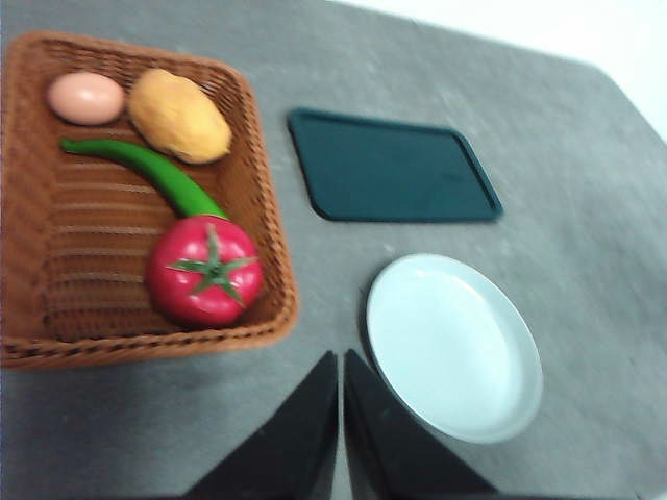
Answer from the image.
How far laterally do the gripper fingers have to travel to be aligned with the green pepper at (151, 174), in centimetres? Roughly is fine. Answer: Left: 16cm.
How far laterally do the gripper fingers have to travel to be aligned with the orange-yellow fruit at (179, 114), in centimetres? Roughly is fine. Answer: Left: 14cm.
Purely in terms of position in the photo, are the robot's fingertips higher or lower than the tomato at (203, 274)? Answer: Lower.
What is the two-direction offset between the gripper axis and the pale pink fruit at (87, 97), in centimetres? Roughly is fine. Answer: Left: 21cm, then up: 5cm.
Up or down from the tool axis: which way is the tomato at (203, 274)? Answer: Down.
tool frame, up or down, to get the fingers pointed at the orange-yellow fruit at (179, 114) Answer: Up.
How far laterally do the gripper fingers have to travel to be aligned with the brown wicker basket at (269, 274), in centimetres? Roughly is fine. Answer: Left: 6cm.
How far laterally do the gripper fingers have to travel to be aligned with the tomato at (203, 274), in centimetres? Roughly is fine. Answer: Left: 9cm.
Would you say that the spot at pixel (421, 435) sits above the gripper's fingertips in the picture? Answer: No.
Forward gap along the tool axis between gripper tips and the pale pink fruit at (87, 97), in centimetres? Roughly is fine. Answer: Roughly 31cm.
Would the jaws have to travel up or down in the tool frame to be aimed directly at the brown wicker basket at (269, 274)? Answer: Down.
